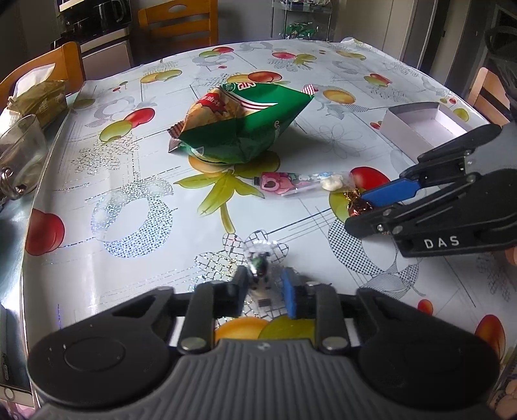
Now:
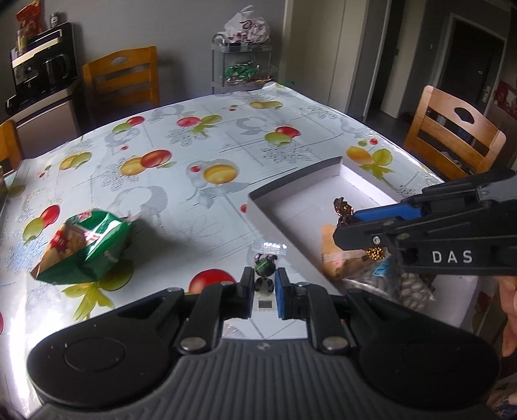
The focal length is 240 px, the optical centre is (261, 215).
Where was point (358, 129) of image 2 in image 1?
[439, 88]
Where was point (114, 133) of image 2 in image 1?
[203, 57]
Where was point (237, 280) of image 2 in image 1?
[390, 179]
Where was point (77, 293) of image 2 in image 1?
[202, 183]
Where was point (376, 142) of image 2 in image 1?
[455, 102]
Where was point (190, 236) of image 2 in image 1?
[333, 138]
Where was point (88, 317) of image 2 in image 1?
[224, 208]
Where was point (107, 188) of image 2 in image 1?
hidden
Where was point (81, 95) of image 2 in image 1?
[134, 39]
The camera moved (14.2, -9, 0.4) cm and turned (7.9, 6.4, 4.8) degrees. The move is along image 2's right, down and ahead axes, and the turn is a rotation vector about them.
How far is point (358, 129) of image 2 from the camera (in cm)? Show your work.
Same point in image 1: (439, 88)
Lens distortion: too large to triangulate
Estimated depth ≈ 49.7 cm
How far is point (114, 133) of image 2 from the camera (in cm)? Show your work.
Same point in image 1: (203, 57)
Lens distortion: too large to triangulate
Estimated depth ≈ 48.5 cm
